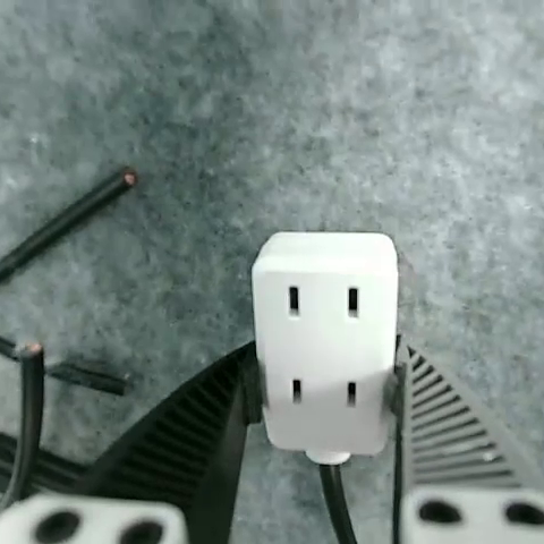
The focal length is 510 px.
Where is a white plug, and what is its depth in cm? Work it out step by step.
Pixel: (325, 286)
Opposite edges: (256, 348), (393, 348)
Apparent size = 393 − 256 = 137 px
Real size ≈ 2.9 cm
Distance from the camera = focal length × real size / apparent size = 510 × 2.9 / 137 = 10.8 cm
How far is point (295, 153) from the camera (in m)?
0.10
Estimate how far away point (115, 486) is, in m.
0.08
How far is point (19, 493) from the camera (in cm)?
13.8
